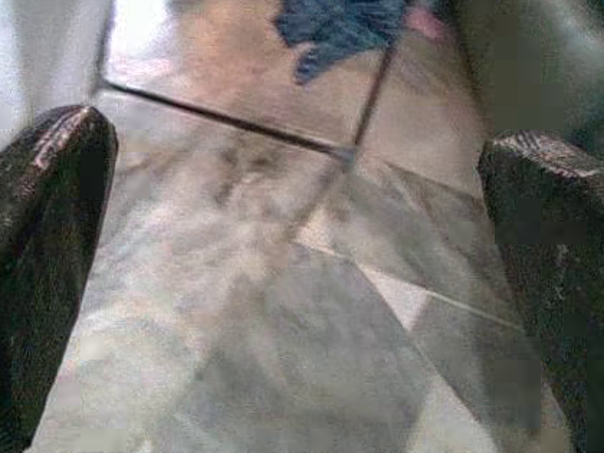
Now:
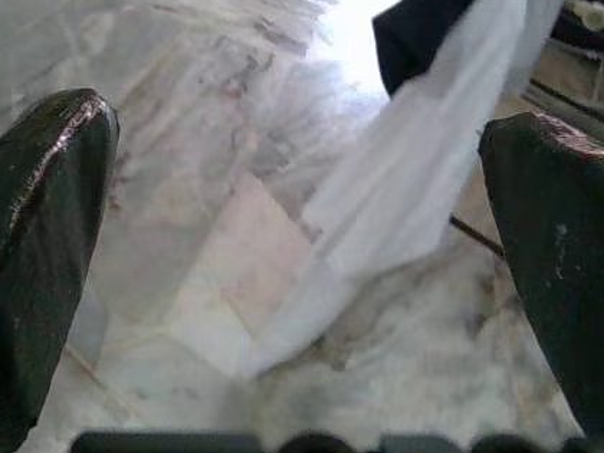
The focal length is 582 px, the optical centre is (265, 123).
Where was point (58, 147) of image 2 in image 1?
on the gripper
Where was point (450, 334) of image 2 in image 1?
[199, 209]
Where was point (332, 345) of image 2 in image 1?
hidden
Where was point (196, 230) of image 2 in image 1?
out of view
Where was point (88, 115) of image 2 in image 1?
on the gripper
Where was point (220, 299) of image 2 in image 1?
out of view
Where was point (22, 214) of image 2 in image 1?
on the gripper
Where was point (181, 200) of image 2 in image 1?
out of view
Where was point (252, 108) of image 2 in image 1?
out of view
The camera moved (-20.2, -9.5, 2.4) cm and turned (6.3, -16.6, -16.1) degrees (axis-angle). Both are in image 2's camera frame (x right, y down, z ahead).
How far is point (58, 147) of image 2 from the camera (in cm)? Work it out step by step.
Same point in image 1: it moves with the camera, so can't triangulate
Estimated depth: about 7.6 cm
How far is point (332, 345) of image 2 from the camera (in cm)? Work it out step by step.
Same point in image 1: hidden, so can't triangulate
Estimated depth: about 95.4 cm
